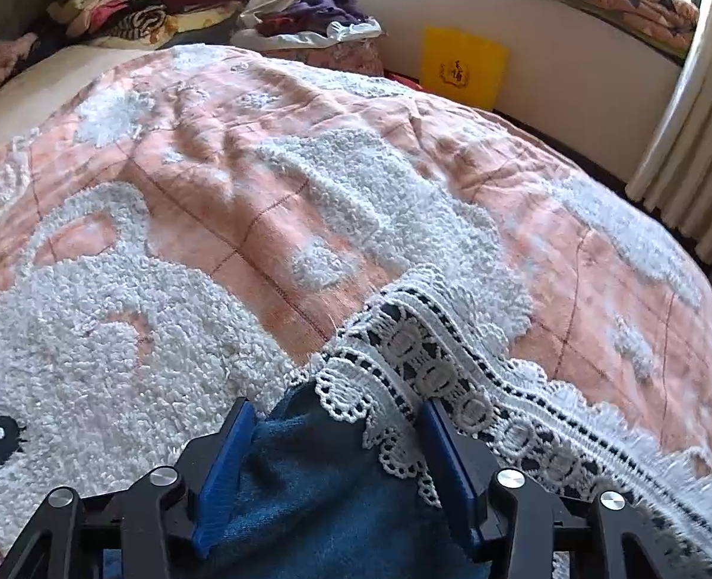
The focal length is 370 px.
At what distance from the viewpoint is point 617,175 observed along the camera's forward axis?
43.15 inches

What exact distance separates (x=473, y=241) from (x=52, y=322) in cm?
21.3

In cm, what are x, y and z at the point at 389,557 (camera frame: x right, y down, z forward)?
(1.1, 7.4, 8.2)

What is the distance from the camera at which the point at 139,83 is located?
33.0 cm

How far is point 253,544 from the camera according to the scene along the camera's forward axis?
7.7 cm

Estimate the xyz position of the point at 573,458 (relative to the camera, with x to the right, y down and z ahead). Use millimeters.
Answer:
(72, 53, 94)

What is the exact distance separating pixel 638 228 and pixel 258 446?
28.3 centimetres

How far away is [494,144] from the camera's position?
247mm

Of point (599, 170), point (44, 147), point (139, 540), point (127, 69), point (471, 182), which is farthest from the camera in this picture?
point (599, 170)

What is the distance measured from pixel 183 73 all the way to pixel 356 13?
3.588 ft

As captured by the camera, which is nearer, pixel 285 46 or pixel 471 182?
pixel 471 182

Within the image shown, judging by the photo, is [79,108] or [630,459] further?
[79,108]

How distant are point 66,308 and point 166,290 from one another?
0.059 metres

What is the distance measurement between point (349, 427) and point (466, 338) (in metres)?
0.046

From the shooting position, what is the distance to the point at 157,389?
0.114 m

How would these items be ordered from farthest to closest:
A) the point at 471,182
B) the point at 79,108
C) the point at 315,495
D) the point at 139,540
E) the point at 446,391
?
the point at 79,108, the point at 471,182, the point at 446,391, the point at 315,495, the point at 139,540

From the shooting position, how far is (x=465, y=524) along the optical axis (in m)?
0.062

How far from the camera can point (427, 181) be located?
0.663ft

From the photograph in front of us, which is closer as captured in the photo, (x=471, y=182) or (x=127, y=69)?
(x=471, y=182)

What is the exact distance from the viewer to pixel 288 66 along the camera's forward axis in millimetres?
363

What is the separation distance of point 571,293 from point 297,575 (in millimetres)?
169

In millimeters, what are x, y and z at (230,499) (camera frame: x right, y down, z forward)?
(-31, 52, 77)

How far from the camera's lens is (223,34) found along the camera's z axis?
1.128 m
